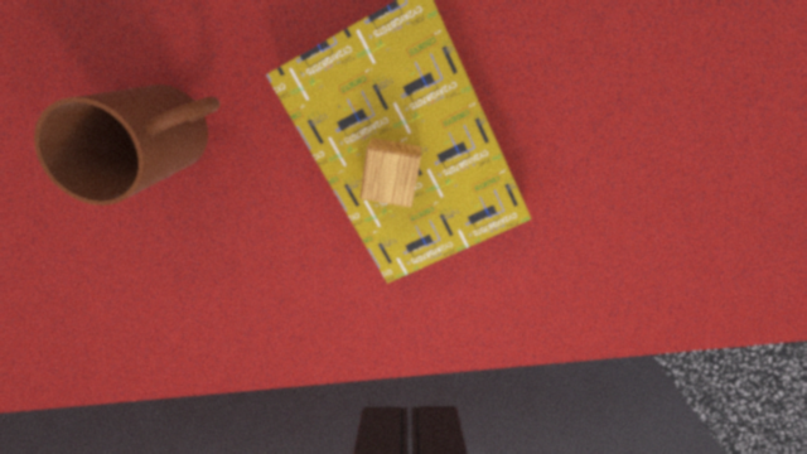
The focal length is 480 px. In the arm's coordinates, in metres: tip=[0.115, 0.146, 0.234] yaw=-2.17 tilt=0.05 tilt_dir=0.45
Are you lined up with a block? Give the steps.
Block: pixel (390, 172)
Where the gripper would land: (419, 173)
Gap right in the picture ~ -0.020 m
Gap up in the picture ~ 0.011 m
Picture right, in the arm's axes = (cos(yaw), sin(yaw)) = (cos(-2.17), sin(-2.17)) = (-0.564, -0.826)
Picture up, in the arm's axes = (-sin(yaw), cos(yaw)) = (0.826, -0.564)
Move = gap right * picture right + gap up * picture up = -0.020 * (-0.564, -0.826) + 0.011 * (0.826, -0.564) = (0.020, 0.010) m
Goal = tip + move = (0.115, 0.146) + (0.020, 0.010) = (0.135, 0.156) m
Length of the move = sqrt(0.020**2 + 0.010**2) = 0.022 m
Lined up (within 0.02 m)? 0.022 >= 0.02, so no
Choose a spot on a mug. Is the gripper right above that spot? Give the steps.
Mug: pixel (107, 150)
Where the gripper would land: (419, 173)
Gap right in the picture ~ -0.242 m
Gap up in the picture ~ 0.020 m
Picture right, in the arm's axes = (cos(yaw), sin(yaw)) = (cos(-2.17), sin(-2.17)) = (-0.564, -0.826)
Picture up, in the arm's axes = (-sin(yaw), cos(yaw)) = (0.826, -0.564)
Move = gap right * picture right + gap up * picture up = -0.242 * (-0.564, -0.826) + 0.020 * (0.826, -0.564) = (0.153, 0.189) m
Goal = tip + move = (0.115, 0.146) + (0.153, 0.189) = (0.268, 0.335) m
Length of the move = sqrt(0.153**2 + 0.189**2) = 0.243 m
Lined up (within 0.02 m)? 0.243 >= 0.02, so no
